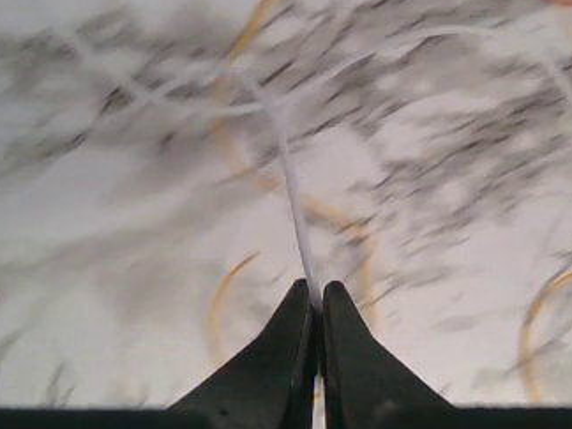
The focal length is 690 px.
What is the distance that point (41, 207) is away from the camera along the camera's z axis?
260mm

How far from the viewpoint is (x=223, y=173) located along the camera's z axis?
271mm

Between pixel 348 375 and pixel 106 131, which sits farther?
pixel 106 131

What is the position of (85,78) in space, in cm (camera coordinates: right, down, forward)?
(-7.5, -5.1, 26.4)

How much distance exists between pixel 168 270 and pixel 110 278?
2.1cm

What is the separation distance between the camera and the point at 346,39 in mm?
282

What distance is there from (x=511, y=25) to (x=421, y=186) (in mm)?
83

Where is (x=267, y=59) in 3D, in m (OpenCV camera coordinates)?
(-0.007, -0.062, 0.276)

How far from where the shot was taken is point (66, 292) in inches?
10.24

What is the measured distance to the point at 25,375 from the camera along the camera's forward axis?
10.10 inches

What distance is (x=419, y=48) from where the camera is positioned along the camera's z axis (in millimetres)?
287

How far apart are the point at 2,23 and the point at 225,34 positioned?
0.082 meters

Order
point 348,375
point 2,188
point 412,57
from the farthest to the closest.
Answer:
point 412,57 → point 2,188 → point 348,375

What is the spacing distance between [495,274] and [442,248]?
1.04 inches

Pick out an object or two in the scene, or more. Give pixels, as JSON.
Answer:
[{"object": "thin white zip tie", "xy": [288, 177]}]

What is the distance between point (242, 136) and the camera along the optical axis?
0.273 meters

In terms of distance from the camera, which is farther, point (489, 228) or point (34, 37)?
point (489, 228)

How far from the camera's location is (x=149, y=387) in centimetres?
26.4
